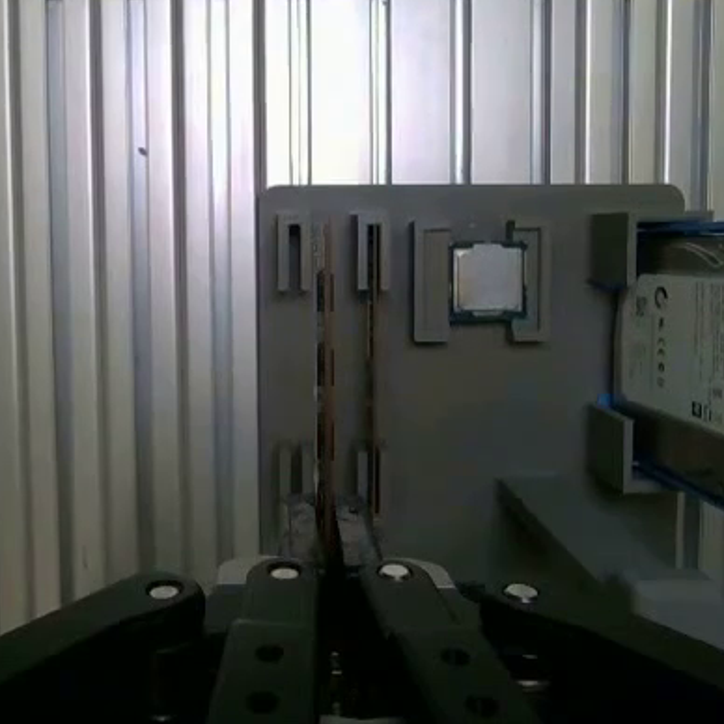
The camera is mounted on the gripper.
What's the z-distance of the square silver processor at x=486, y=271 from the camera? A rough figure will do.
Estimated at 14 in.
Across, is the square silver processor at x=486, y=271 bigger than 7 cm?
No.
